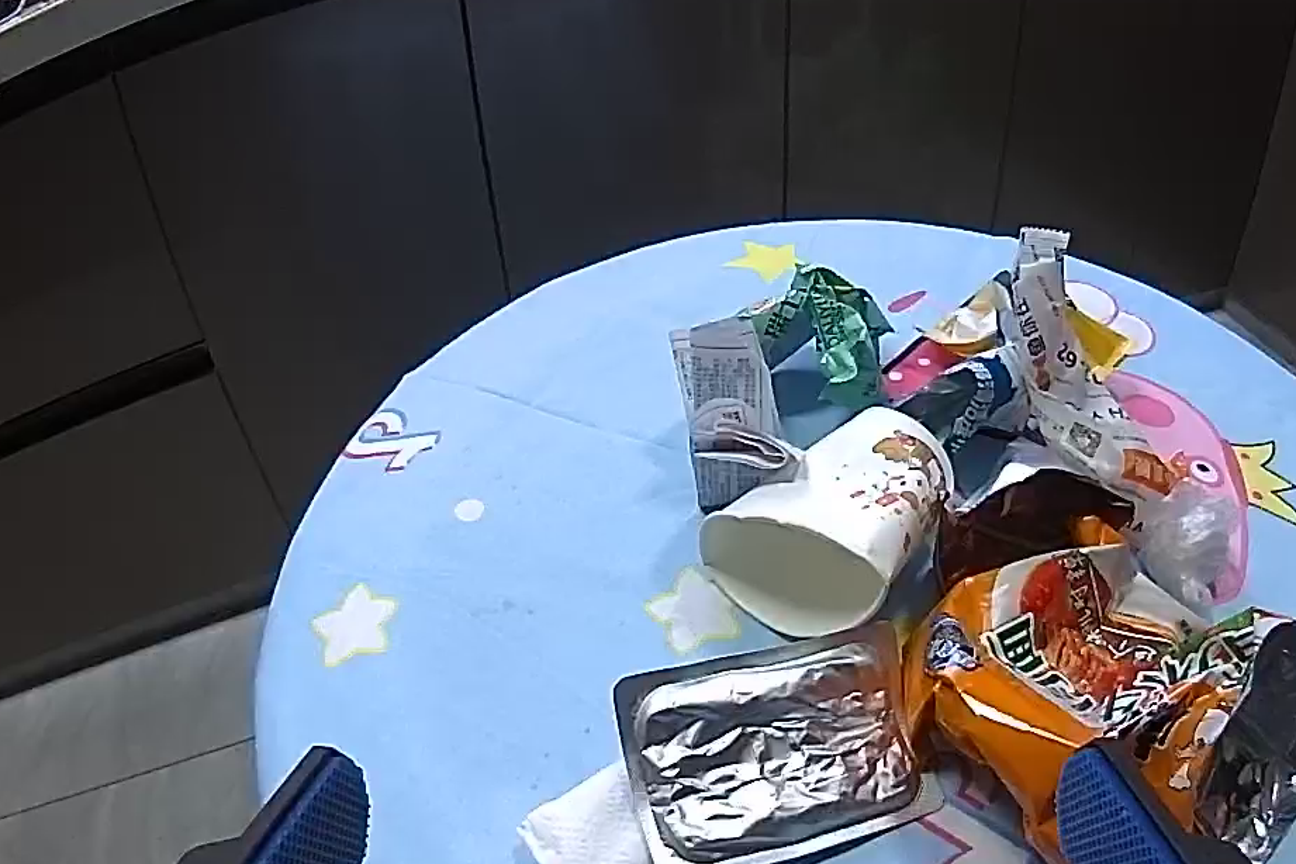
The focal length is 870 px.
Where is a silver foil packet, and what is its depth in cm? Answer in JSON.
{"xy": [769, 753], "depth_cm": 26.0}
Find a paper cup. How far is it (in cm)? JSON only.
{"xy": [808, 556], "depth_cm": 28.5}
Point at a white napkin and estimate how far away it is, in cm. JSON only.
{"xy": [581, 836], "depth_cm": 24.6}
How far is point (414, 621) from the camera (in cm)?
32.1
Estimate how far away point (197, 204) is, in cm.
67.8
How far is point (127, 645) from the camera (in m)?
0.97
